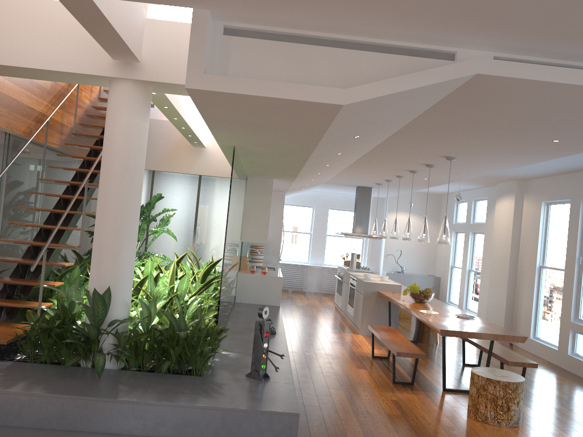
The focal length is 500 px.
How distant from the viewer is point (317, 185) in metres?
10.6

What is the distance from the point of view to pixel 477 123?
13.1ft

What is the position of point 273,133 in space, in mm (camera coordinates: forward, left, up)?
(3859, 137, 651)

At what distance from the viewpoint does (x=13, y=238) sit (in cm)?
565

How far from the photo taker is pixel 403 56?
2.95m

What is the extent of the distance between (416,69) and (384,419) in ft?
9.65

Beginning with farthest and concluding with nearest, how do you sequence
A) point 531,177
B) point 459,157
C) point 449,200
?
point 449,200 → point 531,177 → point 459,157

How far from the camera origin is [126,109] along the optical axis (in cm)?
386

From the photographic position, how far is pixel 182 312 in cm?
451

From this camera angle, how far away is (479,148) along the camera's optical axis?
5013 mm

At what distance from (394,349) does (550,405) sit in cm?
166

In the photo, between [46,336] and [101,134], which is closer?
[46,336]

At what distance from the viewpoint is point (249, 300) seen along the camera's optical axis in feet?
24.8

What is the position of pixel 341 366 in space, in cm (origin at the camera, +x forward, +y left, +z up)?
(590, -58, -173)

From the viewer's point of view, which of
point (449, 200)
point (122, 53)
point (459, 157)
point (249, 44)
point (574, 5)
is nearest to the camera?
point (574, 5)

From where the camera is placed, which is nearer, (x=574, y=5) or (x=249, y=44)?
(x=574, y=5)

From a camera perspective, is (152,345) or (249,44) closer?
(249,44)

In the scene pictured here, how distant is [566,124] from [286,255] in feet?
30.9

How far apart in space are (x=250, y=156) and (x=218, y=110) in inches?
80.1

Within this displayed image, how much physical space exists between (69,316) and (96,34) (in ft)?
6.81

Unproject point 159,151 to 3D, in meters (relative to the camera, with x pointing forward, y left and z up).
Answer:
(8.10, 2.11, 1.07)

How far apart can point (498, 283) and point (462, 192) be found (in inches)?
114

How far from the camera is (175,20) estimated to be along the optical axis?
9.46m
